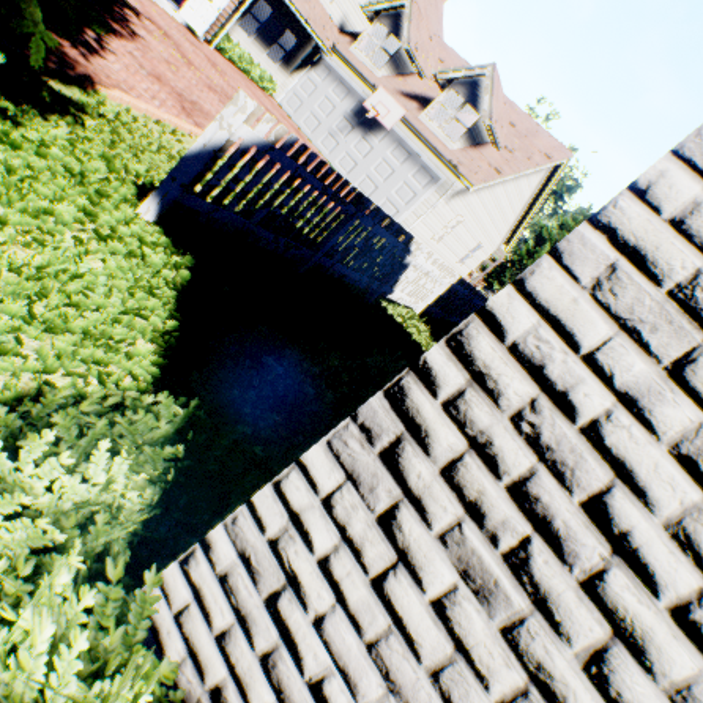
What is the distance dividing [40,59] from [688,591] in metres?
5.74

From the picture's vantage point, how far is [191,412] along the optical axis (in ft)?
7.88

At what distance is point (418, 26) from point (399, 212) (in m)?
8.30

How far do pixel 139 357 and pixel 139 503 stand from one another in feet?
4.33

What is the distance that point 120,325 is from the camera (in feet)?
11.0

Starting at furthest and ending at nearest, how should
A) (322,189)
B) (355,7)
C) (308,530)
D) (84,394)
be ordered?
1. (355,7)
2. (322,189)
3. (84,394)
4. (308,530)

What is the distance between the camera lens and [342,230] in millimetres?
6498

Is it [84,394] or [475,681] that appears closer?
[475,681]

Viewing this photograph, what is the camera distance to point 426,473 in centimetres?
141

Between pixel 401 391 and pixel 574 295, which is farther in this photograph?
pixel 401 391

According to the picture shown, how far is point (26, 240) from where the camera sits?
316 cm

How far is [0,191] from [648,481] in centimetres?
401

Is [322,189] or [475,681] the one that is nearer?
[475,681]

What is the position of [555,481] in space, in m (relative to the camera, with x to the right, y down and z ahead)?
(0.49, 0.31, 1.28)

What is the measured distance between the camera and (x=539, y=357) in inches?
51.3

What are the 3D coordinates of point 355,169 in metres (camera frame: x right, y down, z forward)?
(0.14, -7.79, 21.01)

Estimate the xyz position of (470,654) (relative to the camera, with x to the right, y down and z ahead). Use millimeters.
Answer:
(296, 759, 1344)

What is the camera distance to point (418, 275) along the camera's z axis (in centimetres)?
985

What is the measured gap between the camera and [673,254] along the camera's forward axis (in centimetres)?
120

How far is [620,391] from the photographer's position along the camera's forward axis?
1230 millimetres

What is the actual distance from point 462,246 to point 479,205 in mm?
3181

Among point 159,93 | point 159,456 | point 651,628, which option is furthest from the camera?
point 159,93

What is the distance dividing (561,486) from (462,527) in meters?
0.27
